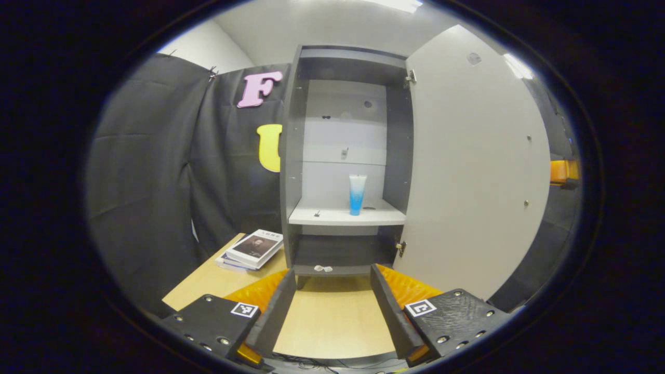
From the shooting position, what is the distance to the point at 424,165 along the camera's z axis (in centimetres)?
34.4

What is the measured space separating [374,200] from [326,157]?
27.6 centimetres

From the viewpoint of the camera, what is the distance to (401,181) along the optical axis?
504mm

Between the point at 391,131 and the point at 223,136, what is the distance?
2.893 ft

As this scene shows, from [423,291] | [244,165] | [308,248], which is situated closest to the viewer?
[423,291]

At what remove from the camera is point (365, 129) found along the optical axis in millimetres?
633

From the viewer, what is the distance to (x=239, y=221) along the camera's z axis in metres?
0.856

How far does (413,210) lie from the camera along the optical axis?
385 millimetres

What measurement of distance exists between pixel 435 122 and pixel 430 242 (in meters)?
0.297

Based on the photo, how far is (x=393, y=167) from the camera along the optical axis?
57.3 centimetres

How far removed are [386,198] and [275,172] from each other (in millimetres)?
571

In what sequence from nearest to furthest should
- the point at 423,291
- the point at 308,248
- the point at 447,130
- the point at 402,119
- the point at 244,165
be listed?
the point at 423,291 → the point at 447,130 → the point at 402,119 → the point at 308,248 → the point at 244,165

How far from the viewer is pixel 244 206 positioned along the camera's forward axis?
843mm

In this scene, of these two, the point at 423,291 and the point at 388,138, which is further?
the point at 388,138

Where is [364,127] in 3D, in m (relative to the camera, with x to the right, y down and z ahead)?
(0.138, -0.294, 0.631)

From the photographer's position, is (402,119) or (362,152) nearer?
(402,119)

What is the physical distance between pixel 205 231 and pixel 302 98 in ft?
3.255

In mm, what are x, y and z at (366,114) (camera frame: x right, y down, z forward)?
(150, -363, 623)

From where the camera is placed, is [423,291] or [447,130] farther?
[447,130]

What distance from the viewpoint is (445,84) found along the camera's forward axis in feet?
0.691

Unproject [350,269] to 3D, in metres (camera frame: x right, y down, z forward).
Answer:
(0.062, 0.281, 0.458)

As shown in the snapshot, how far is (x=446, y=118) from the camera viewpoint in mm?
243

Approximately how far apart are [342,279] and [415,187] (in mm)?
476
